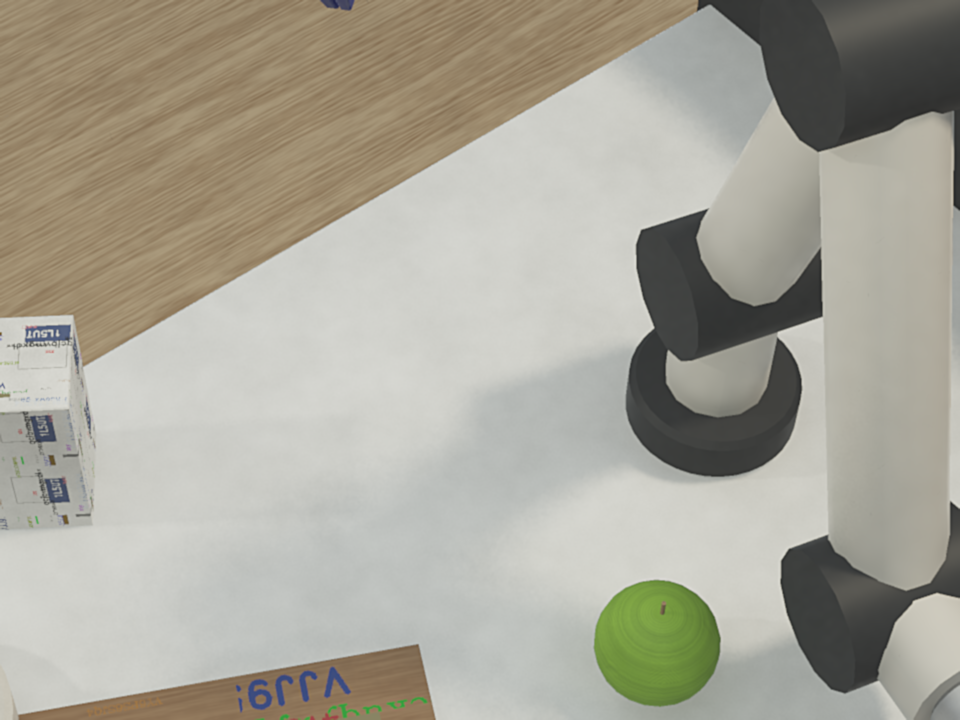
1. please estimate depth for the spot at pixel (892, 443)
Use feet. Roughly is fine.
4
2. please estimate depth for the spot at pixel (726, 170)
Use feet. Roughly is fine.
5
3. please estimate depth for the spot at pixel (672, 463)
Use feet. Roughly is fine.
4
